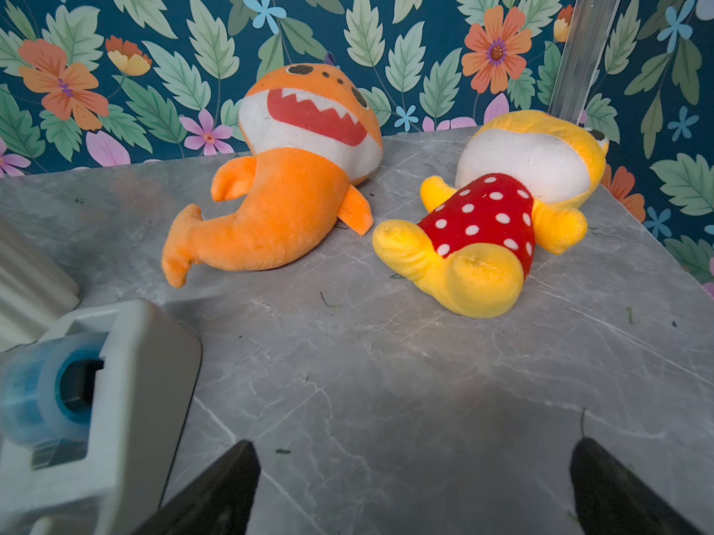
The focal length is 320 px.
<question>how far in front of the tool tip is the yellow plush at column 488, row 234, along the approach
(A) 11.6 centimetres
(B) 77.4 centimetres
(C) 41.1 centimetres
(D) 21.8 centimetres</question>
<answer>A</answer>
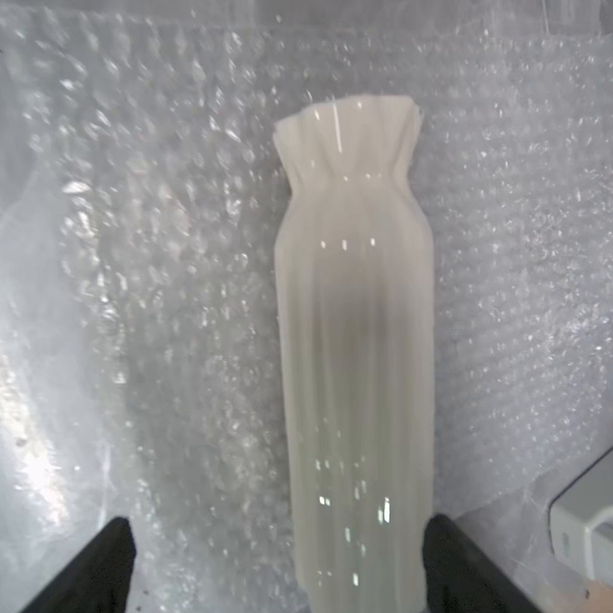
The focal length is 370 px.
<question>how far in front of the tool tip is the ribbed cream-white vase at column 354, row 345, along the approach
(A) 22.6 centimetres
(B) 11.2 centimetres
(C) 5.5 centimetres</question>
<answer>C</answer>
